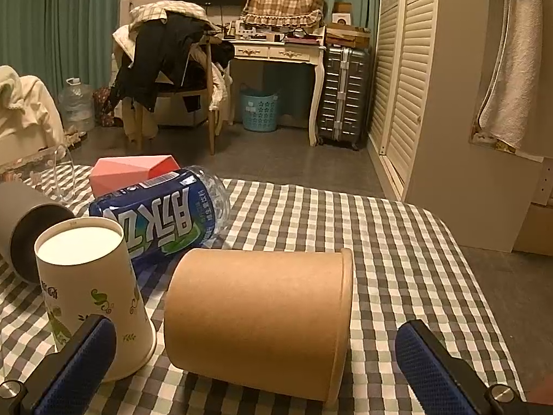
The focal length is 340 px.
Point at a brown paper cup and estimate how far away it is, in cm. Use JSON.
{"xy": [252, 319], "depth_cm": 14.7}
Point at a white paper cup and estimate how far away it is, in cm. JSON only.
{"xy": [85, 270], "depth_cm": 14.8}
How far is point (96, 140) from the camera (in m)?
2.262
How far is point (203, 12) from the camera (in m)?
1.593
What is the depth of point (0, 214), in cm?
22.2
